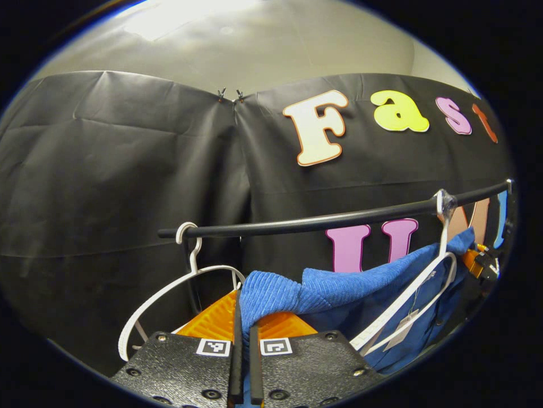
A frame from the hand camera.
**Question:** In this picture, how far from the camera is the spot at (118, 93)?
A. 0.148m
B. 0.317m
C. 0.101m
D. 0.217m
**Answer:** B

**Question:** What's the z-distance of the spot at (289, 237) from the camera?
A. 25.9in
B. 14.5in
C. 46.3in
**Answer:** A

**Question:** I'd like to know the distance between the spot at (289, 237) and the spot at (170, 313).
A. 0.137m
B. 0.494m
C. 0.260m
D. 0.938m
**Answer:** B

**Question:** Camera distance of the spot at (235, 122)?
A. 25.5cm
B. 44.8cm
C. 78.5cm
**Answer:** C

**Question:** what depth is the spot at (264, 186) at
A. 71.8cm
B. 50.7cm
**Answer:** A

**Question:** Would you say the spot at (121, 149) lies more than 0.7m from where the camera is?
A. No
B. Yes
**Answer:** A

